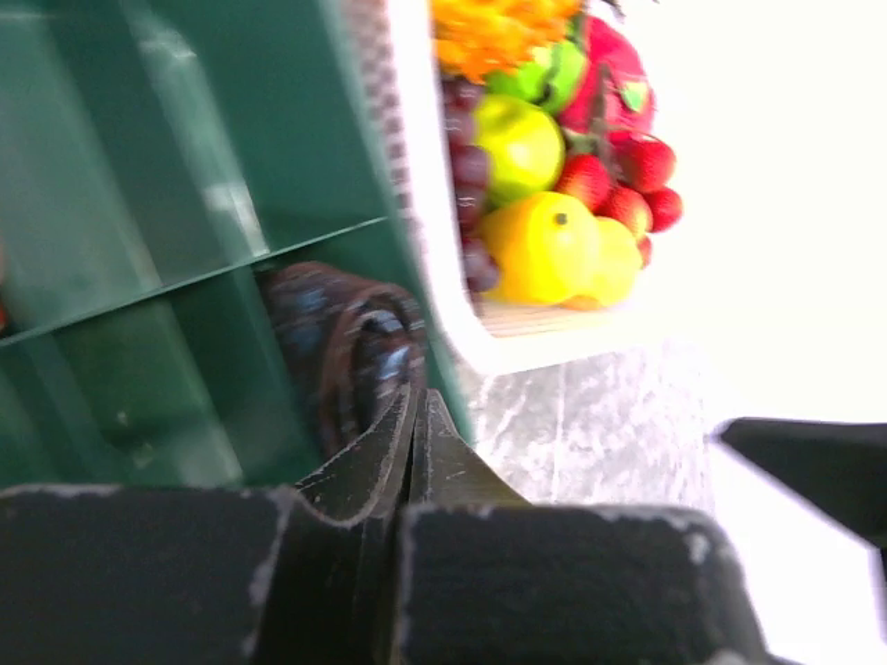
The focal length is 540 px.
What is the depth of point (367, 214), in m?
0.211
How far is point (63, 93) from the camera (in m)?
0.197
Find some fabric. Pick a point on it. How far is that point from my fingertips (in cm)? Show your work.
Where the fingertips would meet: at (420, 400), depth ≈ 14.9 cm
Fabric: at (349, 331), depth ≈ 17.6 cm
Forward = object depth - fingertip depth = 17.6 - 14.9 = 2.7 cm
Right of the fingertips ≈ -2.4 cm
Down from the fingertips ≈ -1.9 cm
Distance = sqrt(forward^2 + right^2 + down^2) = sqrt(2.7^2 + (-2.4)^2 + (-1.9)^2) = 4.1 cm
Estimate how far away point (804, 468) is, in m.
0.198
